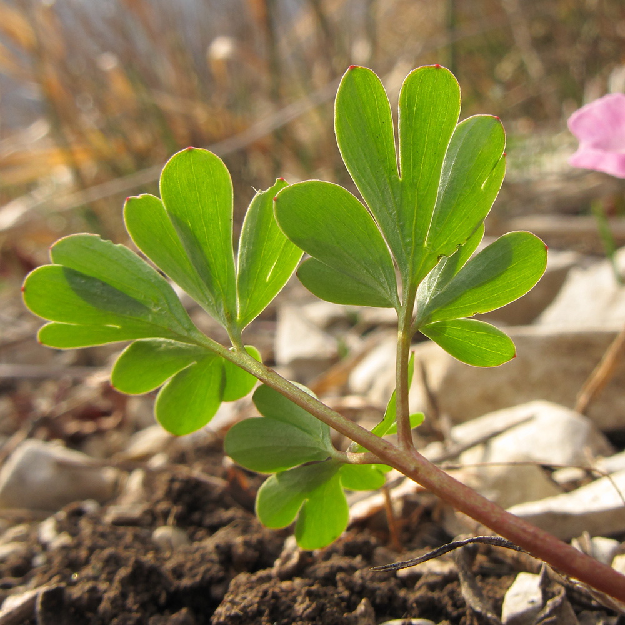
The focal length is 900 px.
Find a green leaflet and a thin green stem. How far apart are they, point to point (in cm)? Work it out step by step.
Green leaflet: at (425, 163), depth ≈ 8.2 cm
Thin green stem: at (404, 370), depth ≈ 8.1 cm
Offset in the image plane ≈ 1.9 cm
Depth offset = 8.2 - 8.1 = 0.1 cm
Distance = sqrt(offset in the image plane^2 + depth offset^2) = sqrt(1.9^2 + 0.1^2) = 1.9 cm
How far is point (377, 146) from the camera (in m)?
0.082
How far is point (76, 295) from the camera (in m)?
0.087
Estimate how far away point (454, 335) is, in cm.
8.6
